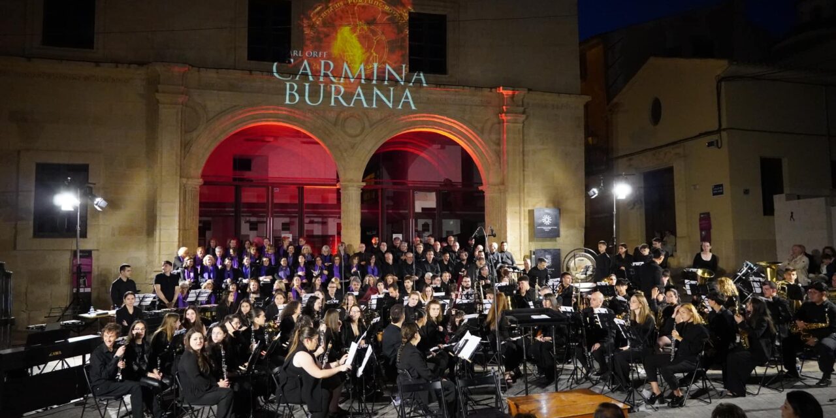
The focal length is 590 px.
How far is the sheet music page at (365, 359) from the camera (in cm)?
671.9
